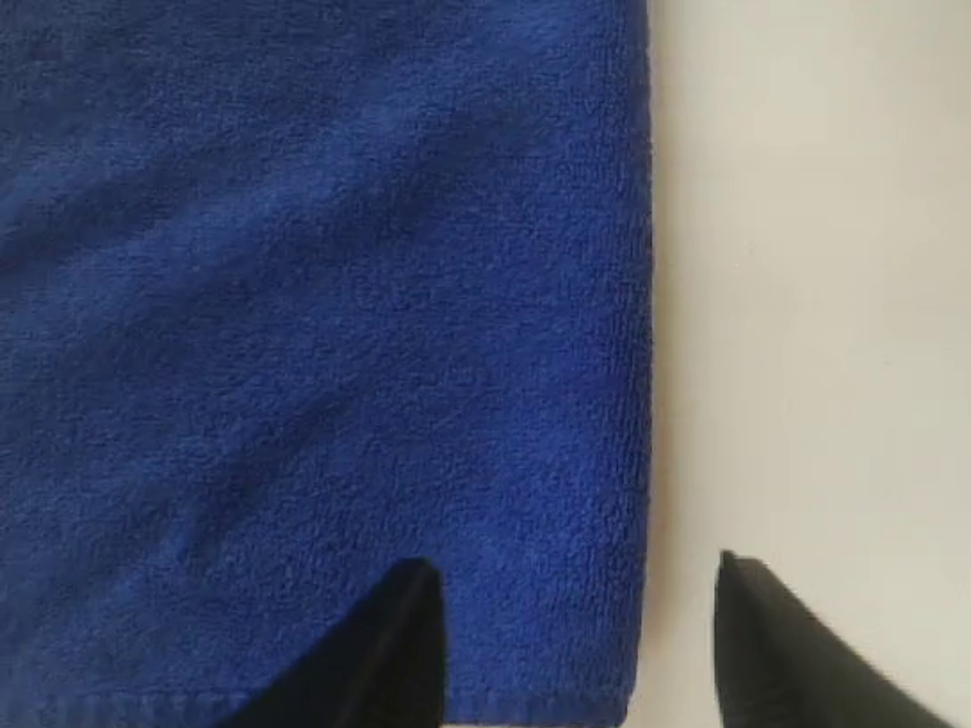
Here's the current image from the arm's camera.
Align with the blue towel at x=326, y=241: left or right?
Left!
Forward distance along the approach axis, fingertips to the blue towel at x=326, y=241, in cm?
About 7.1 cm along the axis.
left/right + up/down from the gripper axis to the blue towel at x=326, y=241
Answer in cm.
Move the gripper 4.9 cm left and 3.8 cm up.
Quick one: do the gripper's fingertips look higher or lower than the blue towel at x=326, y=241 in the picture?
In the picture, the gripper's fingertips appear lower than the blue towel at x=326, y=241.
